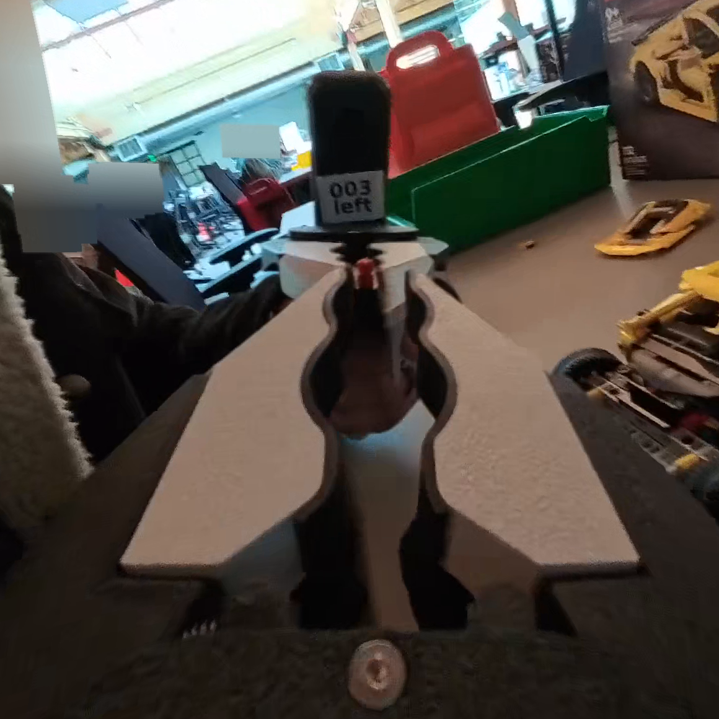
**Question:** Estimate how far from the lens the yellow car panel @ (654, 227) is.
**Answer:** 442 millimeters

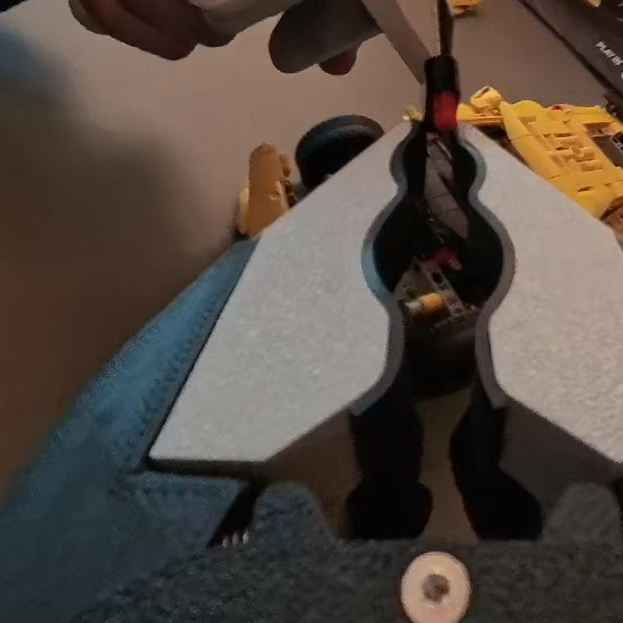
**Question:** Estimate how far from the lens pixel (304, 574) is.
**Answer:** 58 millimeters

